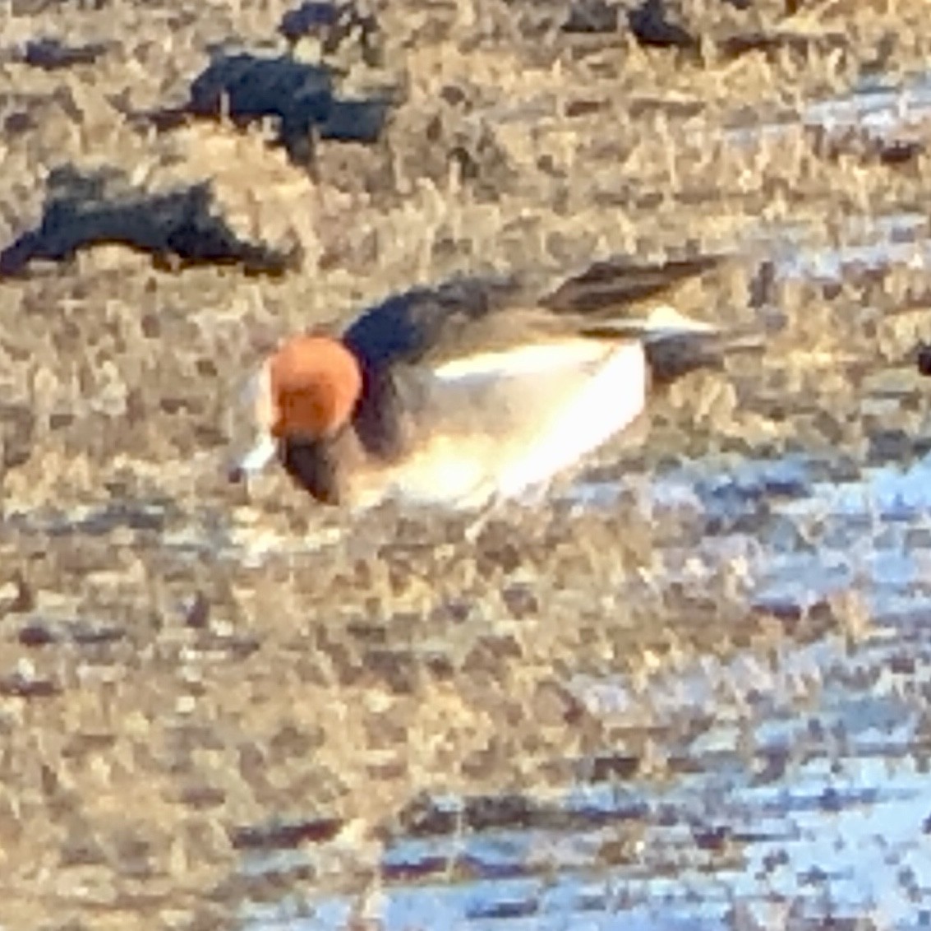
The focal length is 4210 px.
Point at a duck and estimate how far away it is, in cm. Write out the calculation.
Pixel: (469, 386)
Opposite edges: (231, 453), (715, 326)
Apparent span = √((715 − 231)² + (453 − 326)²) = 500 px
True span ≈ 40.0 cm
Depth = focal length × true span / apparent span = 4210 × 40.0 / 500 = 336.8 cm
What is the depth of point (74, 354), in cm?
335.0
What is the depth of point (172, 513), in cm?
334.6
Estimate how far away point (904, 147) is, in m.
3.34
